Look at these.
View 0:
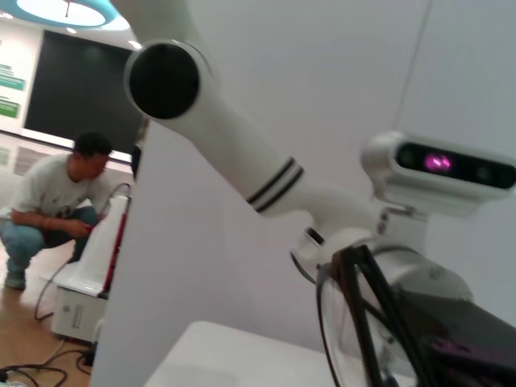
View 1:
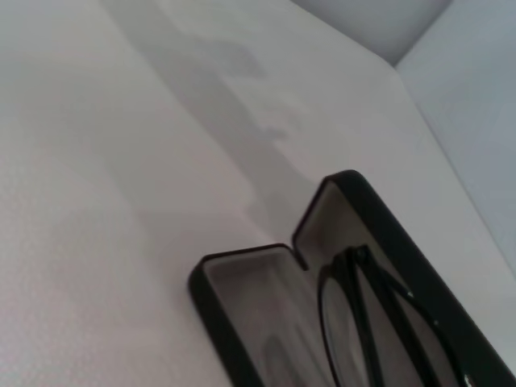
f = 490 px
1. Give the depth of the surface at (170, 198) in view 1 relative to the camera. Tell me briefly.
About 8.8 inches from the camera.
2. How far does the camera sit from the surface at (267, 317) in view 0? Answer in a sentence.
The camera is 28.1 inches from the surface at (267, 317) in view 0.
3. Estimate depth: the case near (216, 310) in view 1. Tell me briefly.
Depth: 7.5 inches.
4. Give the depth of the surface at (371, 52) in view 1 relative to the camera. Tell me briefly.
About 22.5 inches.
